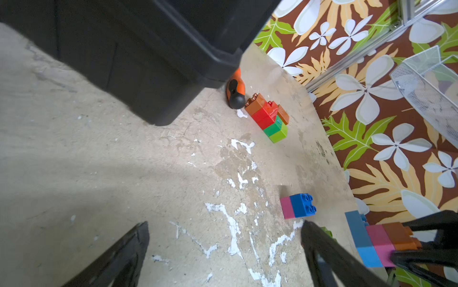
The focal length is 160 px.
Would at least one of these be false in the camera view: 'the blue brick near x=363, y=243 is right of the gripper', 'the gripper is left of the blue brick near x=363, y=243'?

no

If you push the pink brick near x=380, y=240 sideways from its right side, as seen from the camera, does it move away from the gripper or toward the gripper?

toward the gripper

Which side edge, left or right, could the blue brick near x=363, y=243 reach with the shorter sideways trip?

right

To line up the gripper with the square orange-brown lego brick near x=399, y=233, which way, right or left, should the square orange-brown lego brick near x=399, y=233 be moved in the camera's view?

left

